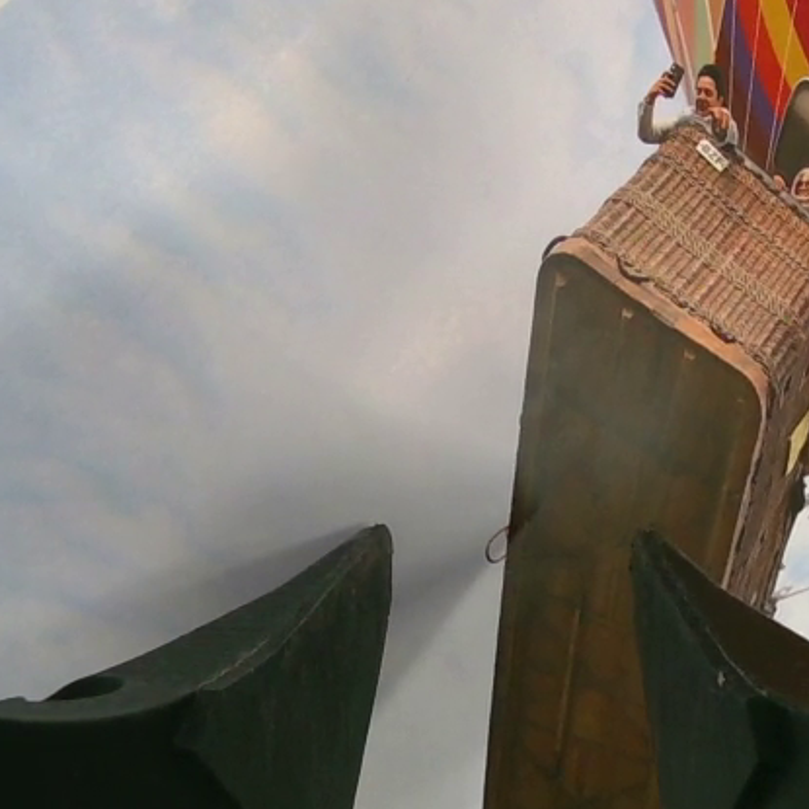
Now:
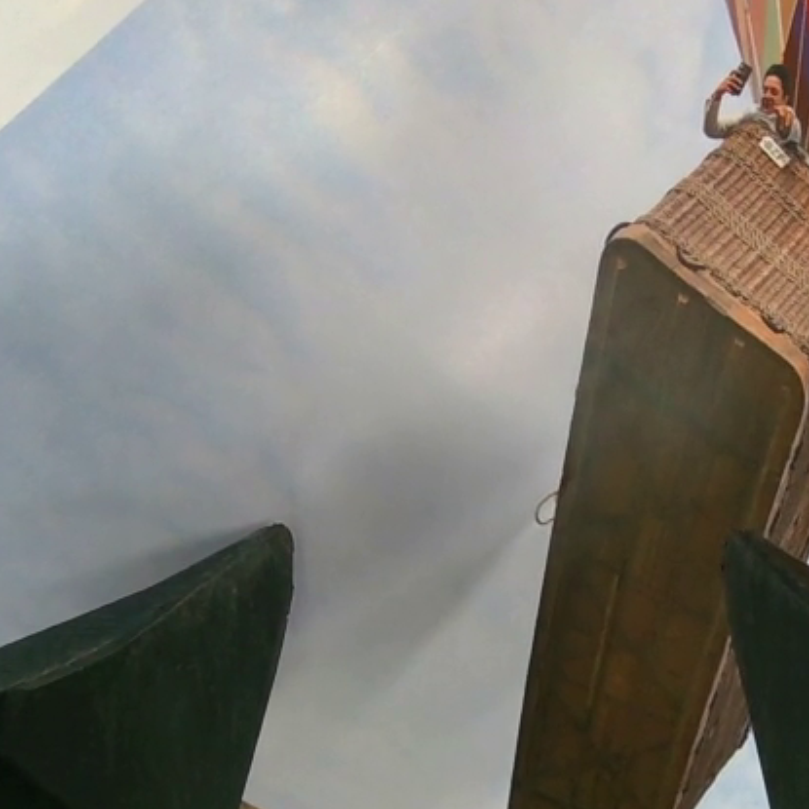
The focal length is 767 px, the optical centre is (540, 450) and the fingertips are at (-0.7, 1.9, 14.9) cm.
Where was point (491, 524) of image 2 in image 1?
[439, 568]
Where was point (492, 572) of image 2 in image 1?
[447, 620]
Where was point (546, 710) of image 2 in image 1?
[512, 760]
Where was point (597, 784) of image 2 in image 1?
out of view
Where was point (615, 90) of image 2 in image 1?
[541, 97]
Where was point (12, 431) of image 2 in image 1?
out of view
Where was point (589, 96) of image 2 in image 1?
[514, 105]
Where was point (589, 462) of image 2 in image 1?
[540, 494]
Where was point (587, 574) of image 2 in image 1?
[546, 611]
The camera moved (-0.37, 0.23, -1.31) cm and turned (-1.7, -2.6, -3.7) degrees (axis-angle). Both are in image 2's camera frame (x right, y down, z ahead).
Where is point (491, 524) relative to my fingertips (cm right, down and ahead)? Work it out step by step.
In image 1: (439, 568)
Lens distortion: small
Without the rotation = (439, 568) rotated by (1.7, 2.6, 3.7) degrees = (468, 539)
Parallax in x = 468 - 491 = -23 px
Pixels from centre = 468 - 540 = -72 px
Depth = (focal length × move right - pixels from centre × move ahead) / parallax = (767 × (-0.37) - (-72) × (-1.31)) / (-23) = (-283.79 - 94.32) / (-23) = -378.11 / (-23) = 16.4 cm
Right of the camera = (x - centre x) × depth / focal length = (491 - 540) × 16.4 / 767 = -1.0 cm
Down from the camera = (y - centre y) × depth / focal length = (524 - 450) × 16.4 / 767 = 1.6 cm
Offset = (right, down, depth) - fingertips = (-1.0, 1.6, 16.4) - (-0.7, 1.9, 14.9) = (-0.3, -0.3, 1.5) cm
Between the fingers? maybe
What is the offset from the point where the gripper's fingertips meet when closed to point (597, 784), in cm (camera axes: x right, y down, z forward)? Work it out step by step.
In image 1: out of view, so can't triangulate
Depth ≈ 18.6 cm
Right of the camera = (x - centre x) × depth / focal length = (597 - 540) × 18.6 / 767 = 1.4 cm
Down from the camera = (y - centre y) × depth / focal length = (784 - 450) × 18.6 / 767 = 8.1 cm
Offset = (right, down, depth) - fingertips = (1.4, 8.1, 18.6) - (-0.7, 1.9, 14.9) = (2.1, 6.2, 3.7) cm
Between the fingers? no
